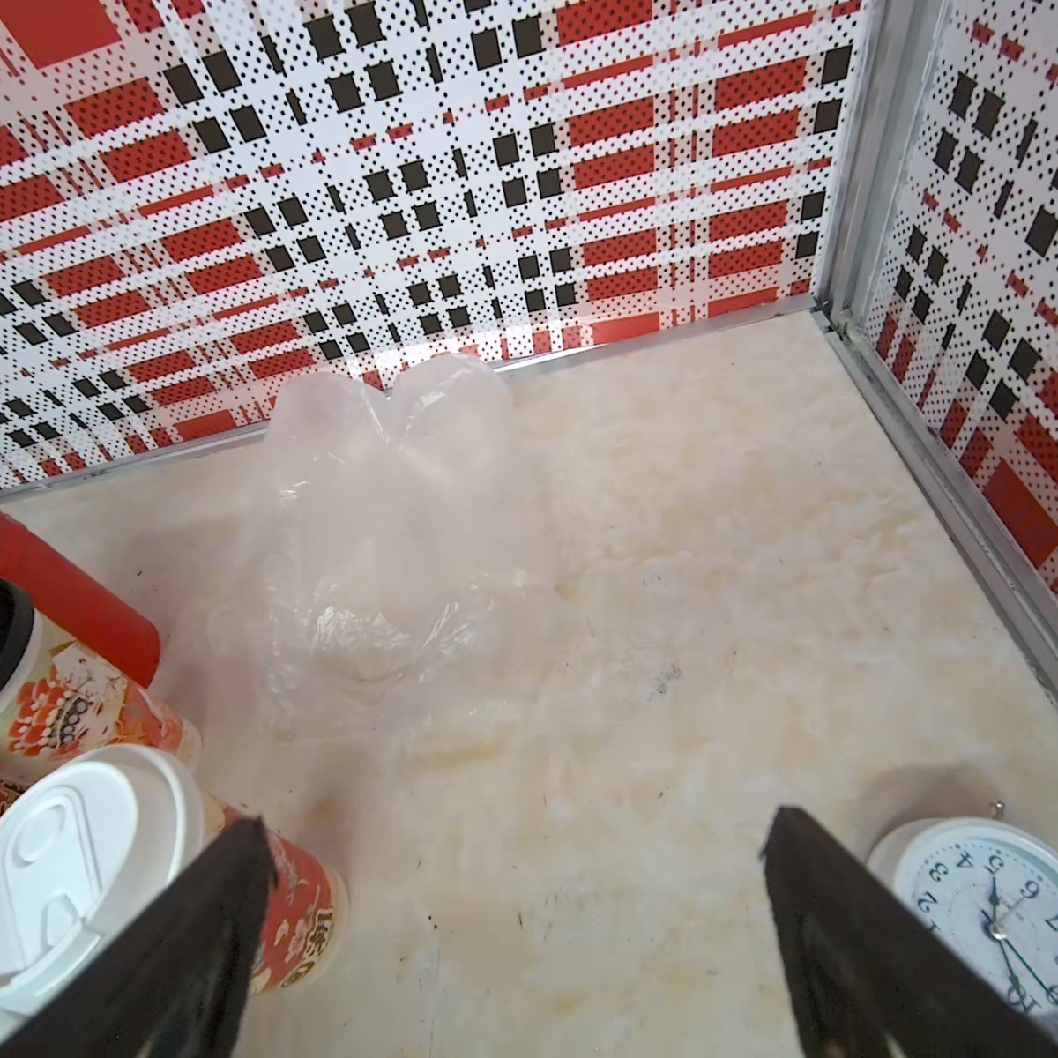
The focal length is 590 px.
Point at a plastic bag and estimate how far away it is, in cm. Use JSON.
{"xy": [385, 614], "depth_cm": 45.8}
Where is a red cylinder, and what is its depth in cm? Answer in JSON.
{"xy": [20, 560], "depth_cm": 38.2}
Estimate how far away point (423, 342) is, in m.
0.62
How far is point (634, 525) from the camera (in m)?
0.46
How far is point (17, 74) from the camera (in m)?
0.41
